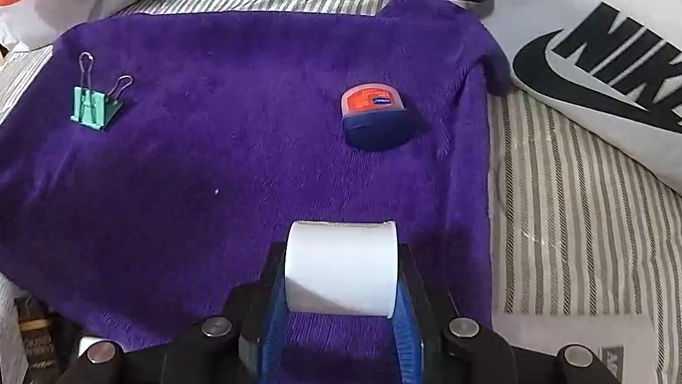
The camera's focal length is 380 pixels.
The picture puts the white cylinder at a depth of 10.2 cm.
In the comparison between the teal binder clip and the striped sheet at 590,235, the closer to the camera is the striped sheet.
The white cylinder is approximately 3.1 cm in width.
